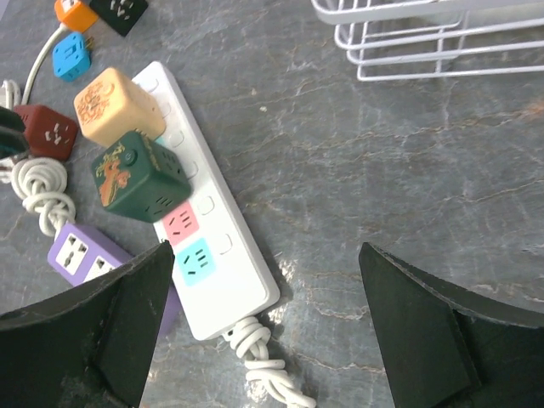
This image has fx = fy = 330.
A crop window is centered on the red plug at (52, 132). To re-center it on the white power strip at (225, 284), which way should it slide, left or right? right
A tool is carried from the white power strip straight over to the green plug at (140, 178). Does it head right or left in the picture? left
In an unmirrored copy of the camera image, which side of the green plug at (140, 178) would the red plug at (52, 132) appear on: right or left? left
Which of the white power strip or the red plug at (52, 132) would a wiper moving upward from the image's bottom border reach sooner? the white power strip
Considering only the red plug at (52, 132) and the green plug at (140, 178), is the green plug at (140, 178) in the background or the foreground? the foreground
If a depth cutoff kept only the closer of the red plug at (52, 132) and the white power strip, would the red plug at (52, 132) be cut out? yes
